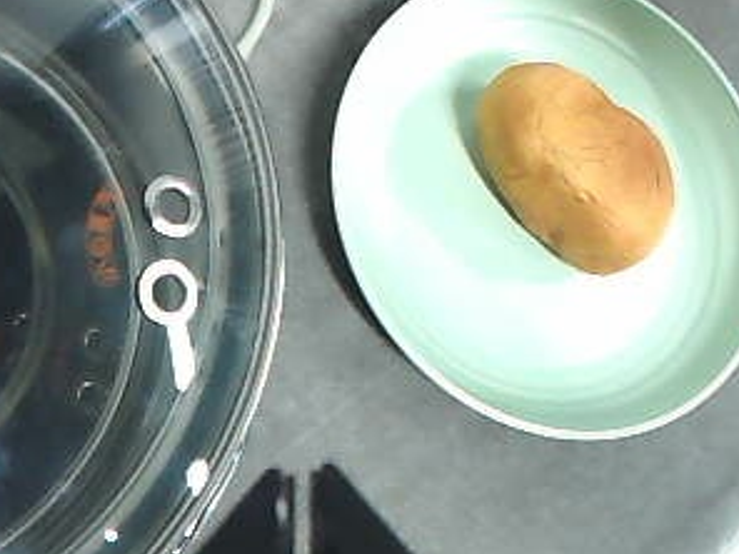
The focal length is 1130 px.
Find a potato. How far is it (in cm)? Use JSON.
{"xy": [575, 163], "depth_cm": 45.3}
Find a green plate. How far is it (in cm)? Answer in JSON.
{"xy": [553, 350], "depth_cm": 47.7}
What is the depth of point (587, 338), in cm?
48.3
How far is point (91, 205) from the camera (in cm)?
38.8
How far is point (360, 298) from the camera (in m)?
0.463
